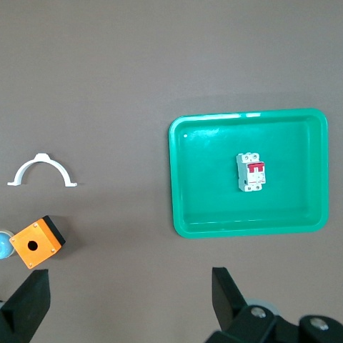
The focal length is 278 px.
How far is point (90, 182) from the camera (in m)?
0.622
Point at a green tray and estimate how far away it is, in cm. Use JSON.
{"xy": [240, 228], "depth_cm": 59.6}
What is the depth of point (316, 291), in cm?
63.0
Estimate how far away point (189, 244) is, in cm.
62.8
